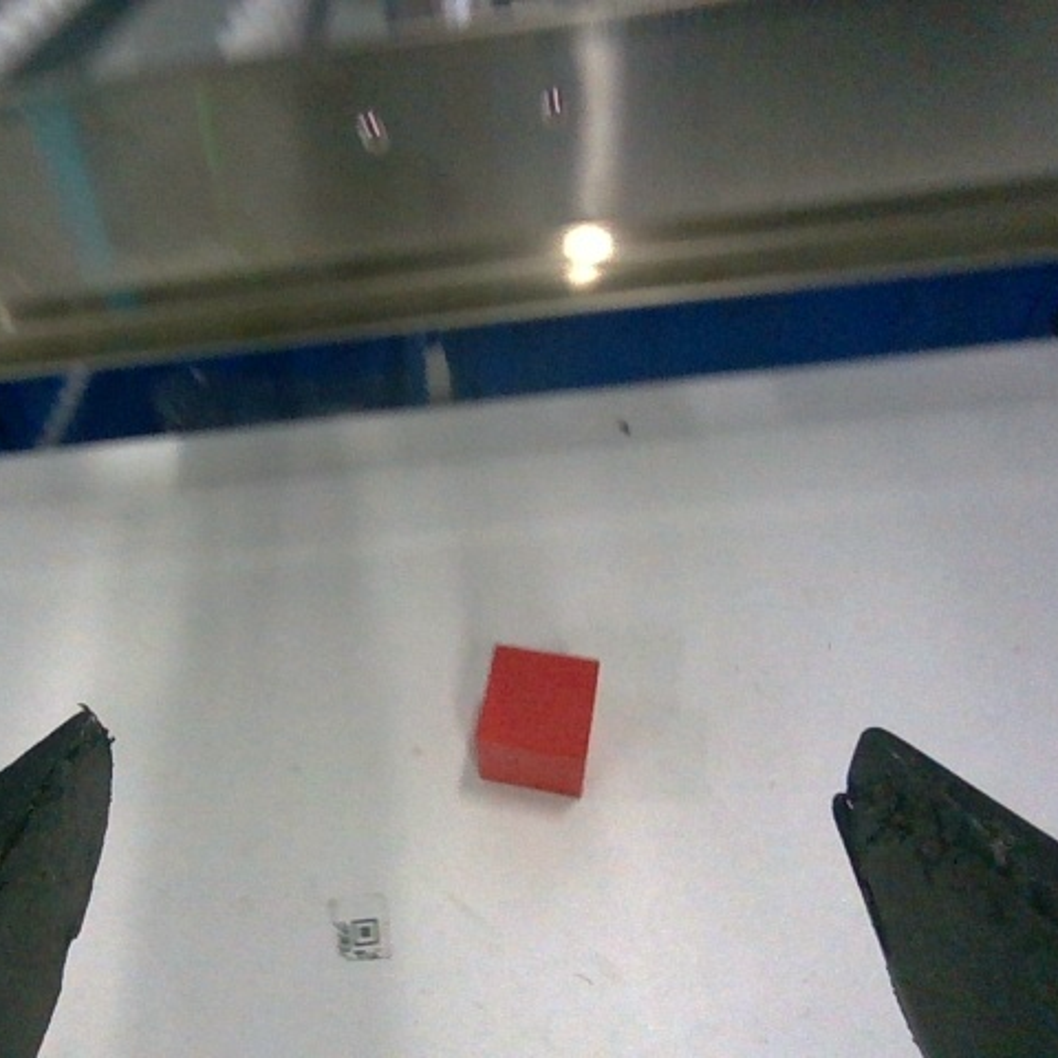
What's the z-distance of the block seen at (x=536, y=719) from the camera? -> 282mm or so.
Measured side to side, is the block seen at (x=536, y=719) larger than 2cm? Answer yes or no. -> Yes.
